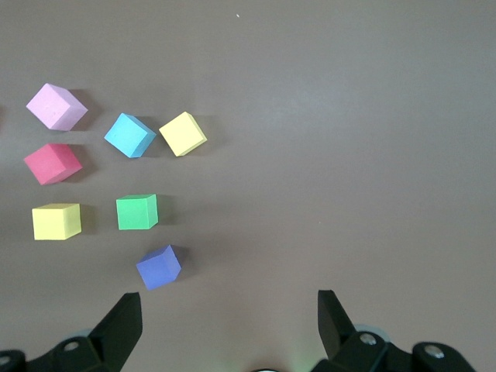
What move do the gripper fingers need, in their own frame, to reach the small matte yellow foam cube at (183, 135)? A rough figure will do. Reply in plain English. 109 mm to the left, 110 mm up and 410 mm forward, gripper frame.
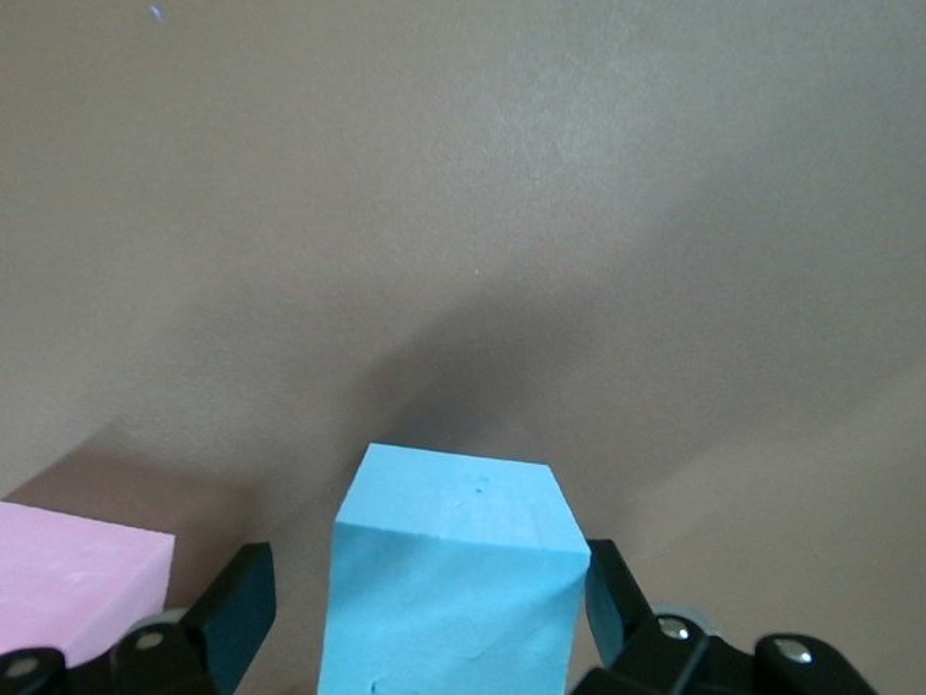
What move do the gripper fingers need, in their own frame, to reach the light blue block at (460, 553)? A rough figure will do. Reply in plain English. 9 mm to the right, 16 mm up and 31 mm back, gripper frame.
